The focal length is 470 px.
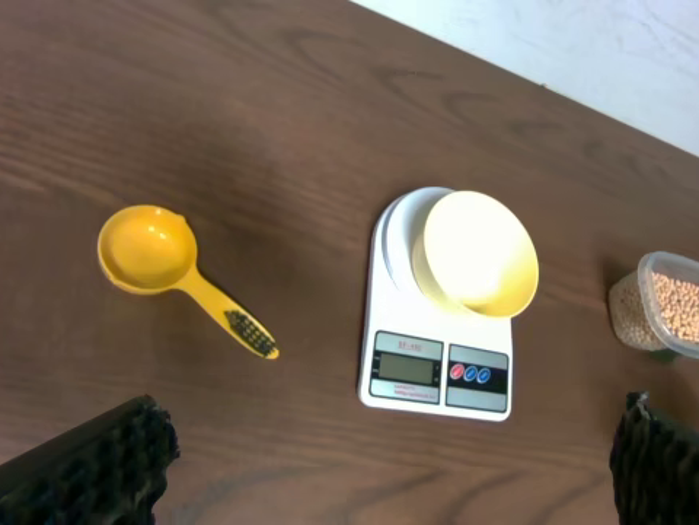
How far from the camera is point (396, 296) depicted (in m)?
0.421

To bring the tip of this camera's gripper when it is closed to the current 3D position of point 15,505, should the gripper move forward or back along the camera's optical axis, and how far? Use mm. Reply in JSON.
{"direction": "back", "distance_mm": 30}

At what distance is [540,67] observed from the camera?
25.37 inches

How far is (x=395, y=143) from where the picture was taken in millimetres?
522

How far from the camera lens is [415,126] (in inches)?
21.40

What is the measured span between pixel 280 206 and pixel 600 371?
0.392 metres

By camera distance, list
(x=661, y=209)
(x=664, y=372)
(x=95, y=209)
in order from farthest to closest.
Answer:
(x=661, y=209) → (x=664, y=372) → (x=95, y=209)

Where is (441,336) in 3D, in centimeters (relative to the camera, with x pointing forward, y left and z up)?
(42.4, -8.5, -6.7)

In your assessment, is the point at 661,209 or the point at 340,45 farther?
the point at 661,209

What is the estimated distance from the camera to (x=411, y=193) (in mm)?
504

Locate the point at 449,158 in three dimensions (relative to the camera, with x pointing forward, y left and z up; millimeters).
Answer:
(544, -117, 122)

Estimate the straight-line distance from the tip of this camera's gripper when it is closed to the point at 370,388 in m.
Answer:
0.302

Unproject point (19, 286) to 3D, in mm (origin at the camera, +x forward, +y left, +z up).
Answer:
(345, 224, -16)

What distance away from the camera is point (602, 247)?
1.930ft

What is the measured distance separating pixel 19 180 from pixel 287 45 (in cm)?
28.7

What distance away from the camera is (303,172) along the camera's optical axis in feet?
1.523

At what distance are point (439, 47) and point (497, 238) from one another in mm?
316

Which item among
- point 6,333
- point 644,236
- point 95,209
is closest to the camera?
point 6,333

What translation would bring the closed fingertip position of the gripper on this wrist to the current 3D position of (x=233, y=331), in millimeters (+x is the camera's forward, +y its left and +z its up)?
(280, 97, -19)

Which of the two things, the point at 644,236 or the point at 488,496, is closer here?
the point at 488,496

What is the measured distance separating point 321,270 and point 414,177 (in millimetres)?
162

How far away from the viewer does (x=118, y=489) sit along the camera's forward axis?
0.284 ft

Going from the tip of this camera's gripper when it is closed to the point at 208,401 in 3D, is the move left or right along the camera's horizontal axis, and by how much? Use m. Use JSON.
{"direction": "left", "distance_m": 0.111}

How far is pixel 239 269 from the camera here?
405mm

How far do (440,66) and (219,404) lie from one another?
48.2 cm

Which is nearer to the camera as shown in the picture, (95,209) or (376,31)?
(95,209)

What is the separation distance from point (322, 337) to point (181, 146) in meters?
0.207
